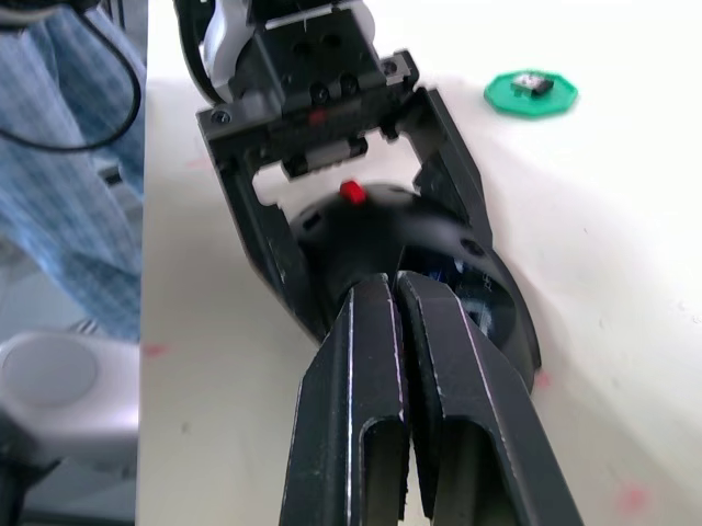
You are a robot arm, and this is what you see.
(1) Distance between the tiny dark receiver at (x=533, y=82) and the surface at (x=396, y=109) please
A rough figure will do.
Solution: 110 millimeters
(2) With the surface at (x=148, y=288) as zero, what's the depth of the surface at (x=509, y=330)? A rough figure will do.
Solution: -52 millimeters
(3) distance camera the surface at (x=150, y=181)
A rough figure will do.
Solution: 217 millimeters
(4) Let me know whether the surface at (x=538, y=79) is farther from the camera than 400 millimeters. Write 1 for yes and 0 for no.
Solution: 0
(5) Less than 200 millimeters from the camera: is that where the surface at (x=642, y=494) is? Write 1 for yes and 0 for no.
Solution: 1
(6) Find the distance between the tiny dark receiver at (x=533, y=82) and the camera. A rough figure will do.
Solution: 223 millimeters
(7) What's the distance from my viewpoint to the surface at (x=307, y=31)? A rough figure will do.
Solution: 133 millimeters
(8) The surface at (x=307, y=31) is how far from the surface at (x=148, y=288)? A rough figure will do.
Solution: 111 millimeters
